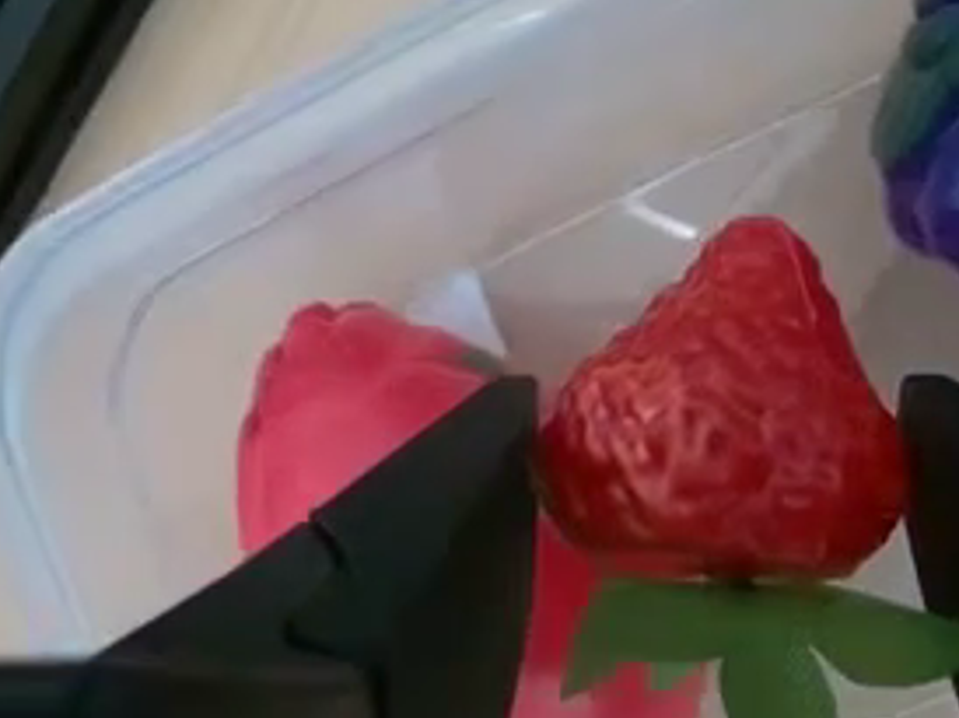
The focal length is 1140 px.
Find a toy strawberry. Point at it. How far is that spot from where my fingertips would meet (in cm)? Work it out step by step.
Where the fingertips would meet: at (730, 437), depth ≈ 11.0 cm
Toy strawberry: at (722, 443), depth ≈ 9.0 cm
Ahead = object depth − fingertip depth = 9.0 − 11.0 = -2.0 cm
Right of the fingertips ≈ -0.2 cm
Down from the fingertips ≈ -0.3 cm
Distance = √(ahead² + right² + down²) = √((-2.0)² + (-0.2)² + (-0.3)²) = 2.0 cm
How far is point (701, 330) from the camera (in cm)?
9.5
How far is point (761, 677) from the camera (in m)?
0.09
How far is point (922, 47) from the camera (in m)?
0.12
